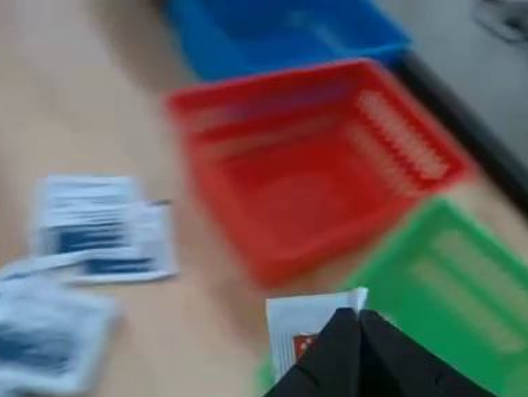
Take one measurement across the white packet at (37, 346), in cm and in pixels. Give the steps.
True span ~ 5.1 cm
Edge pixels: (26, 390), (55, 283)
Apparent span = sqrt((55 - 26)**2 + (390 - 283)**2) = 111 px
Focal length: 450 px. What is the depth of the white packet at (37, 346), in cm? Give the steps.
Distance from the camera = focal length * true span / apparent span = 450 * 5.1 / 111 = 20.7 cm
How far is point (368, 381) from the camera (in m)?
0.087
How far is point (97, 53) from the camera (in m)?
0.313
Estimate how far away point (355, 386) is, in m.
0.070
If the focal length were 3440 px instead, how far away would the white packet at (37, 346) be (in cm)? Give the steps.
Distance from the camera = focal length * true span / apparent span = 3440 * 5.1 / 111 = 158.1 cm
